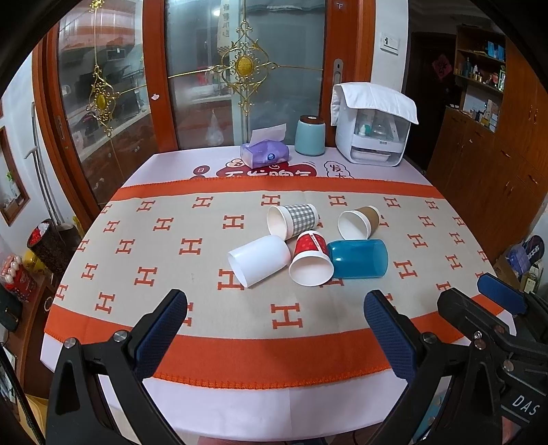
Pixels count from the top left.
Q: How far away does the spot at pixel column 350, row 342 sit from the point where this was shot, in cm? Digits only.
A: 27
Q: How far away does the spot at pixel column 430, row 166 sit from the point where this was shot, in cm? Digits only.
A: 177
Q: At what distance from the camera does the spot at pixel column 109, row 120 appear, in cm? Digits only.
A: 65
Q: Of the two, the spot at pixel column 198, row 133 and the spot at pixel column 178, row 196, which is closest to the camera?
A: spot at pixel column 178, row 196
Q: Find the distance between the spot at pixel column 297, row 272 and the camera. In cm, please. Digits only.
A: 34
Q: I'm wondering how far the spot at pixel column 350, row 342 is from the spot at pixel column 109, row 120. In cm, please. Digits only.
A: 118
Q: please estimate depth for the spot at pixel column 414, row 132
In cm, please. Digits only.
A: 212
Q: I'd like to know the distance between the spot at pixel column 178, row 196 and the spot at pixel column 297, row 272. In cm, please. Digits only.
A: 38
